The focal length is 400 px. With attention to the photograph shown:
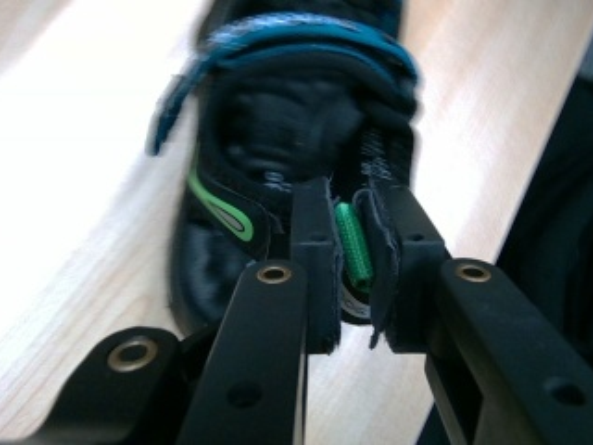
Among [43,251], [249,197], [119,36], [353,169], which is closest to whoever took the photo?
[249,197]

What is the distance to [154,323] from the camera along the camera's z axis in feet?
0.527

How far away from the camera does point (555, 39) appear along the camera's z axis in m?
0.222

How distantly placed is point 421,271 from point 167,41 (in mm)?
160

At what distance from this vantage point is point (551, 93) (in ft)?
0.705

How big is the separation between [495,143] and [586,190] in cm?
7.9

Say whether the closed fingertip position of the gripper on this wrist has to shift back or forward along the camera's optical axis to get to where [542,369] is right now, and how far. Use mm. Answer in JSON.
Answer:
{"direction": "back", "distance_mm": 55}

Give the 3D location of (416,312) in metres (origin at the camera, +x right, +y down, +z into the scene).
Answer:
(0.026, 0.019, 0.084)

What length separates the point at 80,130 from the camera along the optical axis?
170mm

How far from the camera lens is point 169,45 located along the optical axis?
0.601 feet

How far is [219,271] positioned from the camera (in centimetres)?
13.4

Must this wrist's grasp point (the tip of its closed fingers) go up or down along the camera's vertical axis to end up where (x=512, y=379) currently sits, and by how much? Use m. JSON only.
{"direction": "down", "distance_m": 0.025}

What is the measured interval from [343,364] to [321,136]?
0.095 m

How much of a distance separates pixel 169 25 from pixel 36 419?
168 millimetres

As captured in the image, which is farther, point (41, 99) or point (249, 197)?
point (41, 99)

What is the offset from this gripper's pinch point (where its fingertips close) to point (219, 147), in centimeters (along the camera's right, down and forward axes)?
(-3.6, -2.0, 2.7)

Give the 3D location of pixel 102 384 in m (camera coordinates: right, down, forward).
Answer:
(-0.026, 0.022, 0.056)

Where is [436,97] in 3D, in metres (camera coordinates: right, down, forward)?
(0.072, -0.064, 0.202)

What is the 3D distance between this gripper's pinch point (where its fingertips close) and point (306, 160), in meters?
0.041

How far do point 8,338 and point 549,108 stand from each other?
273 millimetres

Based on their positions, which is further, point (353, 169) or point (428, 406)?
point (428, 406)

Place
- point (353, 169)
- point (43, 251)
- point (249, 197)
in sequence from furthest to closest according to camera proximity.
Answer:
point (43, 251)
point (353, 169)
point (249, 197)

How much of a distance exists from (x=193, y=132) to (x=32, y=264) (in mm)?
80

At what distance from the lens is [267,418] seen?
0.050 m

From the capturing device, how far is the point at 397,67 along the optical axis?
0.495 ft

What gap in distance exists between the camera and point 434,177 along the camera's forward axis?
0.633ft

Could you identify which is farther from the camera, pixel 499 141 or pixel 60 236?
pixel 499 141
